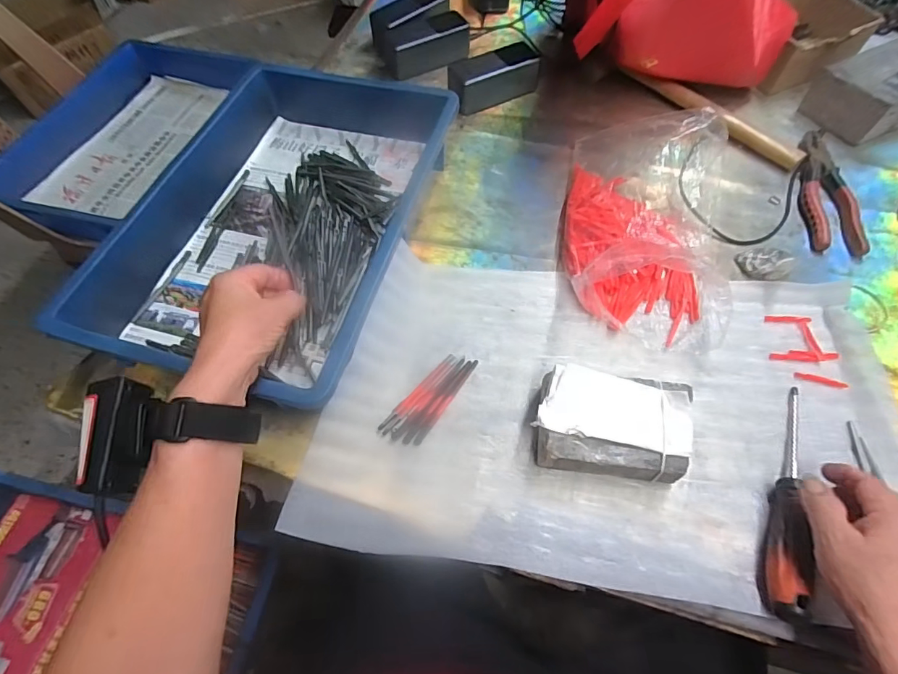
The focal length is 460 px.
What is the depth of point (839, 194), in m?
0.555
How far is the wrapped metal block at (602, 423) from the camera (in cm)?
40.0
